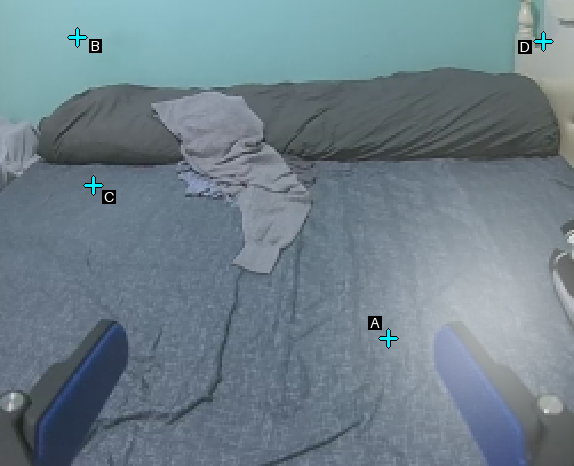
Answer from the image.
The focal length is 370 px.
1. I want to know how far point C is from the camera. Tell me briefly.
102.0 centimetres from the camera.
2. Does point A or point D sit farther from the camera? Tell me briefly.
Looks like point D.
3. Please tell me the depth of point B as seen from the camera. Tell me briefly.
Roughly 120.3 centimetres from the viewpoint.
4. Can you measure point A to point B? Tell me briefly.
Around 156.4 centimetres, point to point.
